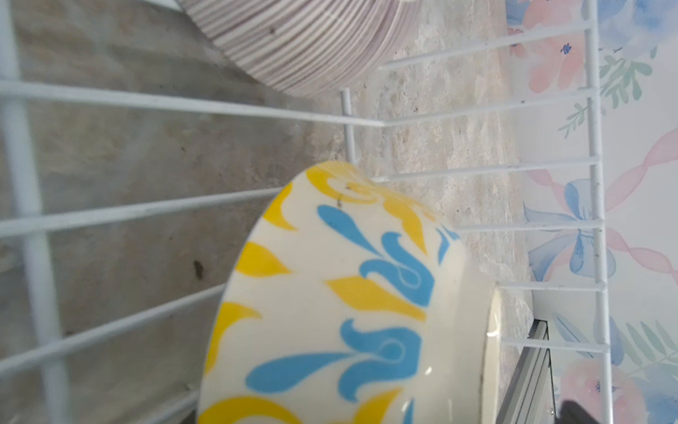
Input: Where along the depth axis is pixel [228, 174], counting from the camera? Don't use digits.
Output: fifteen centimetres
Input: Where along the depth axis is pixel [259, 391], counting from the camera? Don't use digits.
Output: seven centimetres
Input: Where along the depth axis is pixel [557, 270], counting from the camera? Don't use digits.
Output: fifty-six centimetres
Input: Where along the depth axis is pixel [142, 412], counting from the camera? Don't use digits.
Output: thirteen centimetres
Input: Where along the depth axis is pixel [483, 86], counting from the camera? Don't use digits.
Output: thirty-seven centimetres
